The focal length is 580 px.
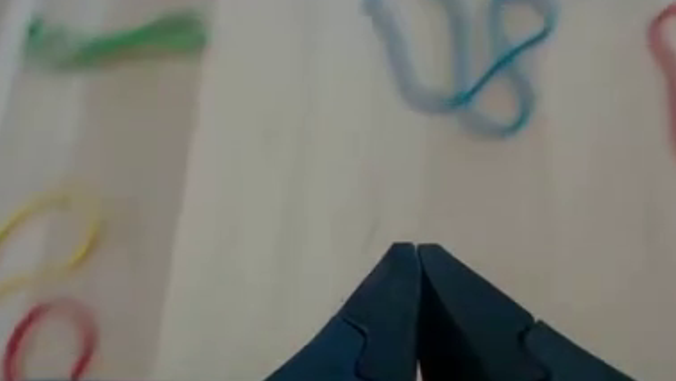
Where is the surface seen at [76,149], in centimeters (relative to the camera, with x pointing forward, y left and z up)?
(23.3, 10.5, 1.7)

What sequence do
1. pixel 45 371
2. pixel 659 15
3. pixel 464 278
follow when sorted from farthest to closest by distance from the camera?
1. pixel 659 15
2. pixel 45 371
3. pixel 464 278

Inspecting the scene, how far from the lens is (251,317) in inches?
8.21

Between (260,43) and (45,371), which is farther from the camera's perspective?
(260,43)

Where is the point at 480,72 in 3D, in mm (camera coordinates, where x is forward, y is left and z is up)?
(232, -58, 48)

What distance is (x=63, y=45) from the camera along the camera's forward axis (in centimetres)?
24.9

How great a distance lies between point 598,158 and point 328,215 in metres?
0.105

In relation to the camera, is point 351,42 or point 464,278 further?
point 351,42

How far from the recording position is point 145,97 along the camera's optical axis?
9.39 inches

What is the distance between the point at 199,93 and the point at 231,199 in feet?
0.158

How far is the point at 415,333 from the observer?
0.243ft

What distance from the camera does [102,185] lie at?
0.748 feet

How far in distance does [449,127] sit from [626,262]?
0.264ft

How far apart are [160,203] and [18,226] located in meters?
0.056

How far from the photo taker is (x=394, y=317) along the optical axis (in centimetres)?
7.6

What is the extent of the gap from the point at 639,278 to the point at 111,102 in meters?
0.214

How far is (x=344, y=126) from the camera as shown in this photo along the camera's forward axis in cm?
22.9

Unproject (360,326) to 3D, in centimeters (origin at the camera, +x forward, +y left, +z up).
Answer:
(7.3, -0.3, -1.7)

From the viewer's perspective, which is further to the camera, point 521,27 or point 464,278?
point 521,27

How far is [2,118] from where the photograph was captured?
24.0 cm

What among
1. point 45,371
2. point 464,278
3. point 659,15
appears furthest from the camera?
point 659,15

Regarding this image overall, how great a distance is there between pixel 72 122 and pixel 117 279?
0.229ft

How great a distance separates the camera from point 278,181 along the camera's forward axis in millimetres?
223
